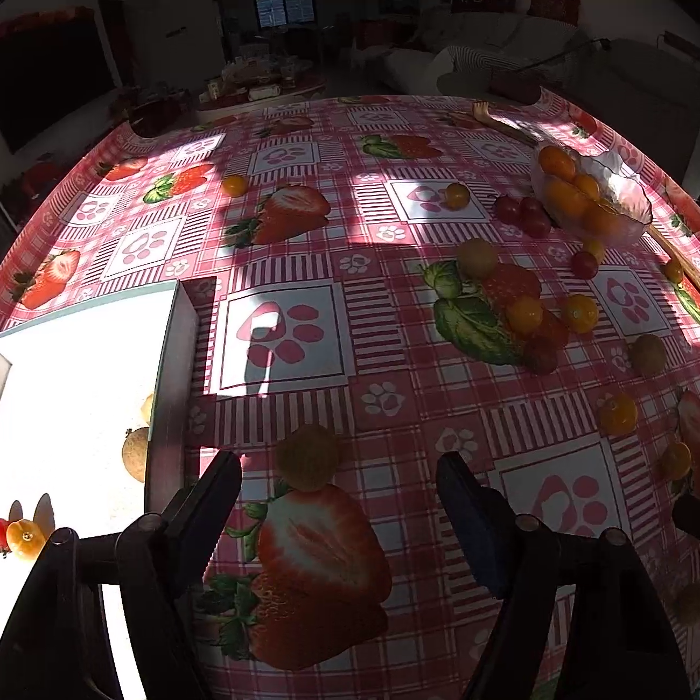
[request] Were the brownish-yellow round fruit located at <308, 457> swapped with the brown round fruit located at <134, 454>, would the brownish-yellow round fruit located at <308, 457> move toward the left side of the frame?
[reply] Yes.
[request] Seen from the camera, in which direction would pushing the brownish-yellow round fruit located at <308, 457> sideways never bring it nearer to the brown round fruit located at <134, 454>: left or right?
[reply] Right.
